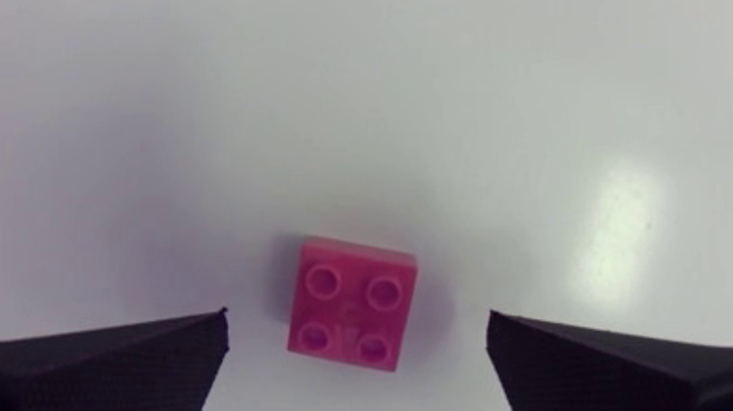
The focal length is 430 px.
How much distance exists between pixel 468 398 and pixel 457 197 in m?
0.07

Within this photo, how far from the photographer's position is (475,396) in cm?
13.0

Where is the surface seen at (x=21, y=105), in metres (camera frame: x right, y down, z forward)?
(-0.150, -0.045, 0.136)

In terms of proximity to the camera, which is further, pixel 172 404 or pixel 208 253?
pixel 208 253

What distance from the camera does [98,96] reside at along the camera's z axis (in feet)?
0.44

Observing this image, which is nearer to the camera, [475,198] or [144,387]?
[144,387]

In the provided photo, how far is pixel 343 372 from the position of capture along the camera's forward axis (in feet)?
0.43

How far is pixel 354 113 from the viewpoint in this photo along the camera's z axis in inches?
5.00

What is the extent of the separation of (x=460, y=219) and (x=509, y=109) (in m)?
0.04

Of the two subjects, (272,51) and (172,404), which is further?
(272,51)

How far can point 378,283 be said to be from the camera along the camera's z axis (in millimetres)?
109

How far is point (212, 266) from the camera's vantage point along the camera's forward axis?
133mm

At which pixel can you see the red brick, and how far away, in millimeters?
(352, 305), 110 millimeters

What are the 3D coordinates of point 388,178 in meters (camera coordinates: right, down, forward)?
(0.006, -0.008, 0.127)

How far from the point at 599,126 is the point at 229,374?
0.15m

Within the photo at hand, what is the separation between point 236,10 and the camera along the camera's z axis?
0.13 metres

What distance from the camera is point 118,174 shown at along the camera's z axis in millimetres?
134

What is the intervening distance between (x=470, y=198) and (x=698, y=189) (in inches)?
3.53
